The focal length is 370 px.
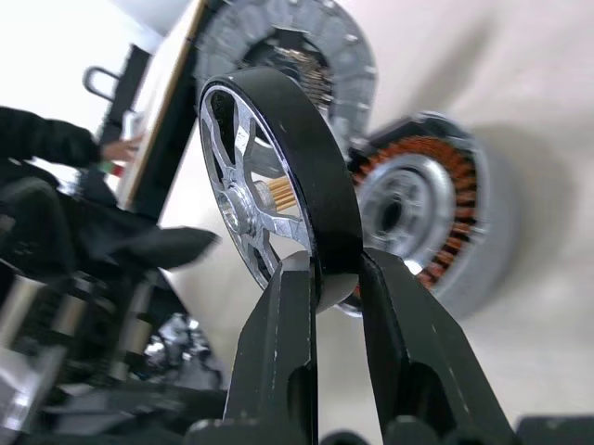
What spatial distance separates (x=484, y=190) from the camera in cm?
13.3

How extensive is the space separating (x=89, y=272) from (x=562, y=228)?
0.22 m

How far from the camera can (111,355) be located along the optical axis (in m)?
0.18

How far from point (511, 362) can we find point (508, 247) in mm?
42

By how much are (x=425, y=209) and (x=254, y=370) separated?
0.12 meters

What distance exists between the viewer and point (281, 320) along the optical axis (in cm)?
6.8

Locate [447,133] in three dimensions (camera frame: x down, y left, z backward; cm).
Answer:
(-3.8, -6.7, -15.7)

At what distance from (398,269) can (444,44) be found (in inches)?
7.27

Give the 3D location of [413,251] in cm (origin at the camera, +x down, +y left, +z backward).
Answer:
(1.2, -5.1, -15.4)

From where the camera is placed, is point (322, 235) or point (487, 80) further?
point (487, 80)

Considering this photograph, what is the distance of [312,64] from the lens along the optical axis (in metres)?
0.18

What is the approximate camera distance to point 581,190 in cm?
13.2

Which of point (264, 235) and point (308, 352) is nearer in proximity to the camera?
point (308, 352)

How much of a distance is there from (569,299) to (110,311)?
208 mm

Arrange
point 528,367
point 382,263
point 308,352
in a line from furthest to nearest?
1. point 528,367
2. point 382,263
3. point 308,352

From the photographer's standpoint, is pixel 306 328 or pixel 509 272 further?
pixel 509 272

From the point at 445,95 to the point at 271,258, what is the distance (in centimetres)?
13.8

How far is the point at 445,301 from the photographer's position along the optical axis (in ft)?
0.46

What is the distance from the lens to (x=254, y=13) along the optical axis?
17.6cm

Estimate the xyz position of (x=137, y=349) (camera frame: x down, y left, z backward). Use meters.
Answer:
(0.067, 0.082, -0.192)

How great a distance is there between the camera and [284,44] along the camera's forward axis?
179 millimetres

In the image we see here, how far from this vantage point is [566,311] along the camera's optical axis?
12.5 cm

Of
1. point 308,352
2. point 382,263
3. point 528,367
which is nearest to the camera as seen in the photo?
point 308,352
